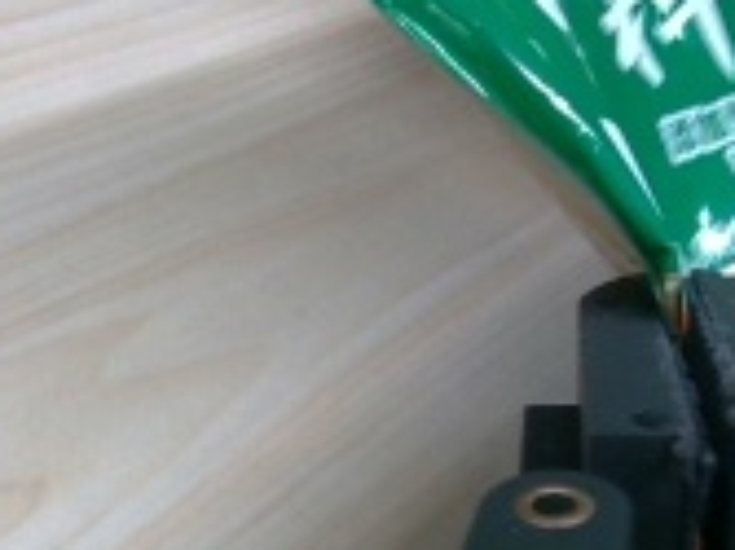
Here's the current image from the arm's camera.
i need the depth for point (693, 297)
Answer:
Approximately 10.1 cm.
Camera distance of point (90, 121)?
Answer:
Approximately 23.8 cm.
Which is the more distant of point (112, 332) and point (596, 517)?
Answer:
Point (112, 332).
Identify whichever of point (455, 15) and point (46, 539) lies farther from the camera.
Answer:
Point (46, 539).
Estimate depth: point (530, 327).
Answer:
Approximately 18.7 cm.
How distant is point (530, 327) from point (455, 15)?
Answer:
Approximately 8.8 cm.
